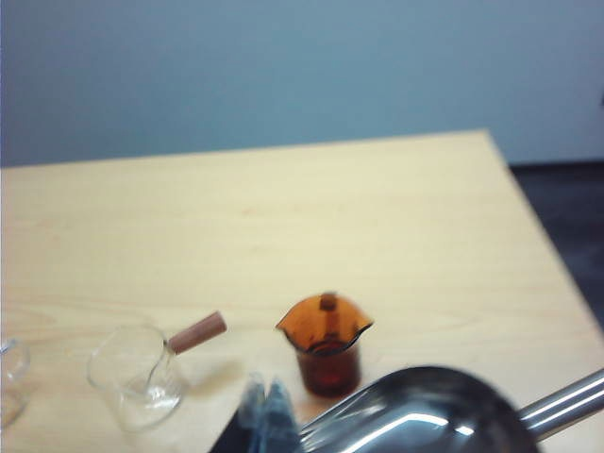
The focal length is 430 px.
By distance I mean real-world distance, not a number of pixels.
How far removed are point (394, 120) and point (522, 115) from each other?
0.499 metres

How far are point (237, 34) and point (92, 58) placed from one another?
1.834 ft

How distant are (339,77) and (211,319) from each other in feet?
4.632

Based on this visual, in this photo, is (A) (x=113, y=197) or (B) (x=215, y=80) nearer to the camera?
(A) (x=113, y=197)

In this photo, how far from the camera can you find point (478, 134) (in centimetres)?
66.2

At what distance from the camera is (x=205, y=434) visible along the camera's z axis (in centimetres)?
32.4

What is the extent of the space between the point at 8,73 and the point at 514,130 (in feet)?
6.613

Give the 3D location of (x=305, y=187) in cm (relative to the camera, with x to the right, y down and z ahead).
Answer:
(-0.3, -5.3, 60.2)

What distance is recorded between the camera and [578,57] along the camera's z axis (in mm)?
1551

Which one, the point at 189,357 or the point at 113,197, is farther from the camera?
the point at 113,197

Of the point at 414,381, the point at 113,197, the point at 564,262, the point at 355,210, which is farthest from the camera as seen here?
the point at 564,262

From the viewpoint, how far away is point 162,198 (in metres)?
0.631

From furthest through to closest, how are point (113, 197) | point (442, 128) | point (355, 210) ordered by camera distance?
point (442, 128) > point (113, 197) > point (355, 210)

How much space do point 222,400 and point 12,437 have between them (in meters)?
0.171

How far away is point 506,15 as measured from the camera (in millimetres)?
1477

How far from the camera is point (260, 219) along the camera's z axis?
21.76 inches

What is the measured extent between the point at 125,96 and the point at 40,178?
41.71 inches

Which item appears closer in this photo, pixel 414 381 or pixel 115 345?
pixel 414 381

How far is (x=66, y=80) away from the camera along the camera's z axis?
1.669m

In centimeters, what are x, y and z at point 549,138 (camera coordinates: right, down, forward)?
(97.9, -35.1, 174.3)

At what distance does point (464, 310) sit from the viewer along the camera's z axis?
388 mm

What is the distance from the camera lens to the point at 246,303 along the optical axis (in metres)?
0.432

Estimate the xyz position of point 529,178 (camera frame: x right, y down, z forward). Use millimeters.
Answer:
(952, -198, 1847)
